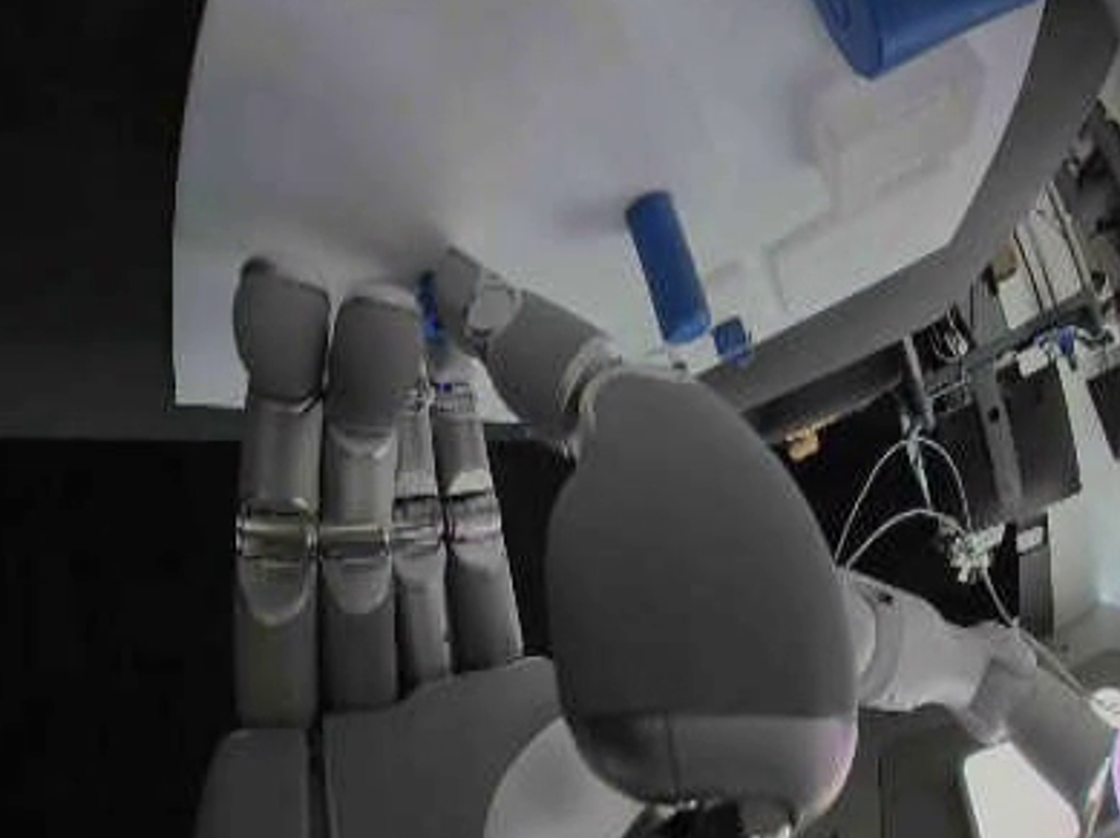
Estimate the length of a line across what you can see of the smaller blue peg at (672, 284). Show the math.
True span ≈ 4.1 cm
Edge pixels: (644, 193), (691, 342)
Span in pixels = √((691 - 644)² + (342 - 193)²) = 156 px
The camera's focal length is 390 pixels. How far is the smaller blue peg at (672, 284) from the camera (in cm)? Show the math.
Distance from the camera = focal length · true span / span in pixels = 390 · 4.1 / 156 = 10.2 cm
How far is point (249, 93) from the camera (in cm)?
5.4
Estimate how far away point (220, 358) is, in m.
0.130
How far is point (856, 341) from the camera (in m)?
0.404
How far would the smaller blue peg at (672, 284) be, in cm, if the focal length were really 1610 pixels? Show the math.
Distance from the camera = focal length · true span / span in pixels = 1610 · 4.1 / 156 = 42.3 cm
